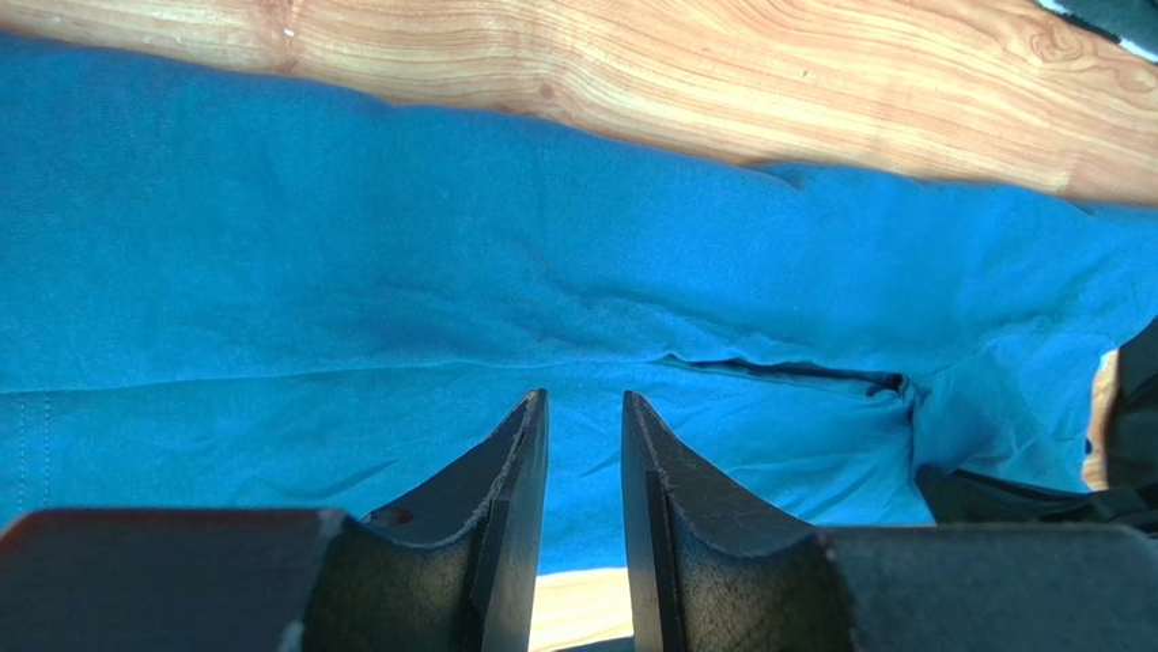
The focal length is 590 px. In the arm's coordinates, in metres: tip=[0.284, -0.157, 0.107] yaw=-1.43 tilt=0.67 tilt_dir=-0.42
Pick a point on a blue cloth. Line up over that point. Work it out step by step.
Blue cloth: at (316, 264)
Going straight down, the gripper lands at: (496, 311)
Gap right in the image ≈ -0.061 m
Gap up in the image ≈ 0.024 m
Image right, in the arm's axes = (cos(yaw), sin(yaw)) = (cos(-1.43), sin(-1.43)) = (0.140, -0.990)
Image up, in the arm's axes = (-sin(yaw), cos(yaw)) = (0.990, 0.140)
Move = gap right · image right + gap up · image up = -0.061 · (0.140, -0.990) + 0.024 · (0.990, 0.140) = (0.015, 0.064) m
Target = tip + move = (0.284, -0.157) + (0.015, 0.064) = (0.299, -0.093) m
Distance to move = √(0.015² + 0.064²) = 0.066 m
Lined up already (within 0.02 m)? 0.066 ≥ 0.02, so no
